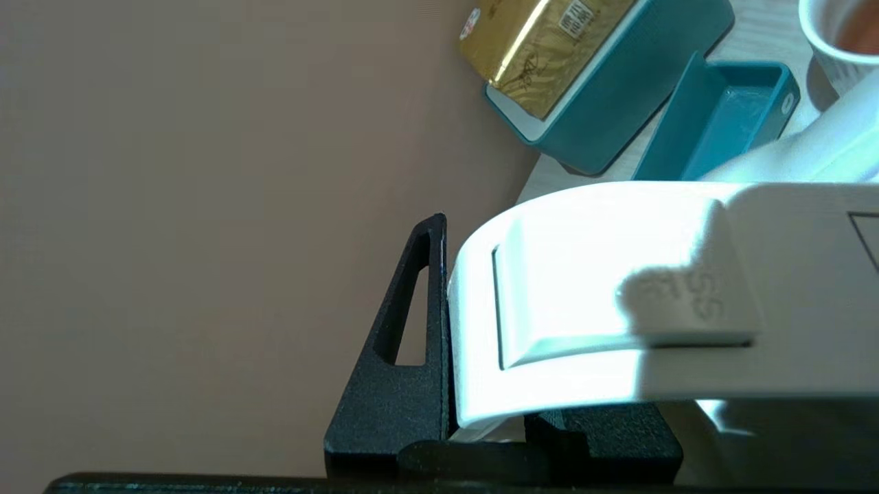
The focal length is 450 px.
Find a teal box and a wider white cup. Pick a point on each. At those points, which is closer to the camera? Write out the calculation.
Teal box: pixel (621, 88), depth: about 34.8 cm
Wider white cup: pixel (847, 66), depth: about 20.7 cm
Compare the depths: 20.7 < 34.8
Answer: wider white cup
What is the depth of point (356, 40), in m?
0.380
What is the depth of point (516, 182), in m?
0.501
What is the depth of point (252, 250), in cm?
40.8
